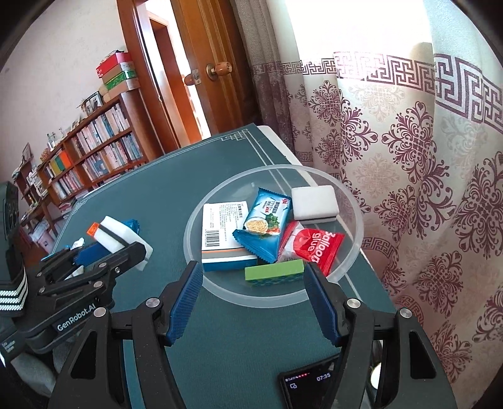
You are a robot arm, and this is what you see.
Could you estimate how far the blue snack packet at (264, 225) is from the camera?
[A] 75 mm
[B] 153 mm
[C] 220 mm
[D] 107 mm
C
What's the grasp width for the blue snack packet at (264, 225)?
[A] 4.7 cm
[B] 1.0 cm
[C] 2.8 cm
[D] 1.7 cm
A
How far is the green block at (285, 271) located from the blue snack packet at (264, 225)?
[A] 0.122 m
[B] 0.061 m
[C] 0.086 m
B
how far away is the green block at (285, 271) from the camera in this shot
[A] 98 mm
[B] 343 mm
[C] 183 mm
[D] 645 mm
C
